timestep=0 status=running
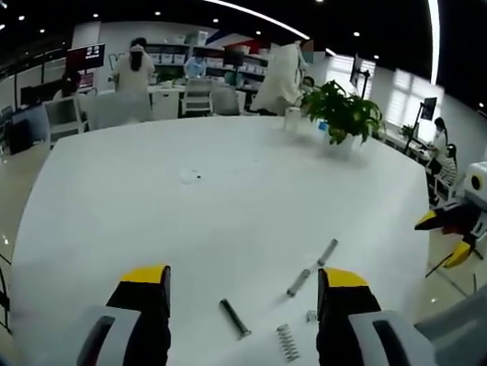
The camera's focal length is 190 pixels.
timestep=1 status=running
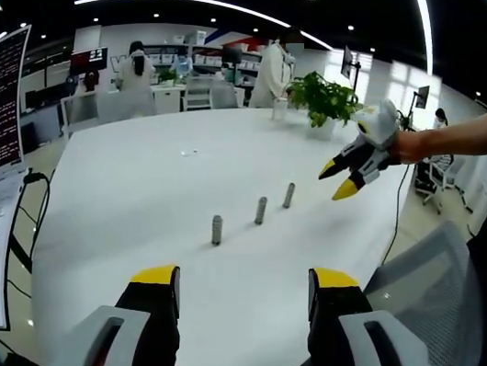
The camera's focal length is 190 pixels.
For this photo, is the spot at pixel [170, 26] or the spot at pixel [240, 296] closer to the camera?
The spot at pixel [240, 296].
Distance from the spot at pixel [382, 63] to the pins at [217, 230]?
Approximately 610.7 cm.
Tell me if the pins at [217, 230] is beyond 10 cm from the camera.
Yep.
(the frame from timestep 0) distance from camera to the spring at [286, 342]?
Approximately 17.9 cm.
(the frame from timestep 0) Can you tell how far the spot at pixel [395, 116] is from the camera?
Approximately 371.4 cm.
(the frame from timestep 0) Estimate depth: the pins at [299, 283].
Approximately 22.6 cm.
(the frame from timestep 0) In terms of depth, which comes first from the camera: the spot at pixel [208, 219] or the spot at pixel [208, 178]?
The spot at pixel [208, 219].
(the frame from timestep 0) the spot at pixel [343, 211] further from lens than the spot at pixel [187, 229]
Yep.
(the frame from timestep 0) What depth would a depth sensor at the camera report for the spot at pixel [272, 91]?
Approximately 143.6 cm.
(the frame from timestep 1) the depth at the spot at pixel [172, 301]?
Approximately 7.2 cm.
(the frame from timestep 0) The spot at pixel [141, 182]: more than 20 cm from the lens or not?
Yep.
